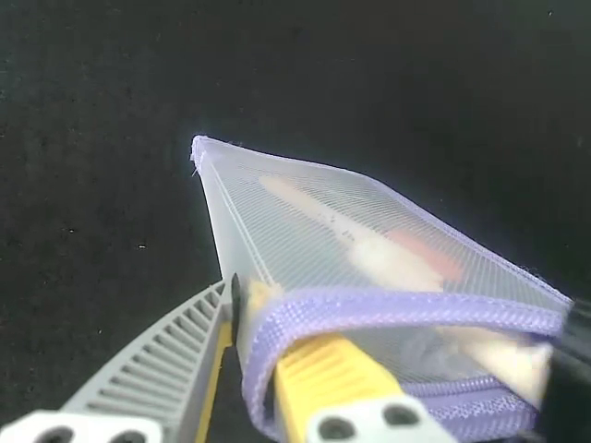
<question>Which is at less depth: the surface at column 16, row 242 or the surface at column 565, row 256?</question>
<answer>Closer: the surface at column 16, row 242</answer>
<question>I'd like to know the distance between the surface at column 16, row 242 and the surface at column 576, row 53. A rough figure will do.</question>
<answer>My estimate is 17 in.</answer>
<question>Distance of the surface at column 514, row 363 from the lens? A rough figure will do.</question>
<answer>Around 5 in.</answer>
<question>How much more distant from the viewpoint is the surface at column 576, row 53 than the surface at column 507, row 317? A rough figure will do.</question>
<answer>I'd say 9 in.</answer>
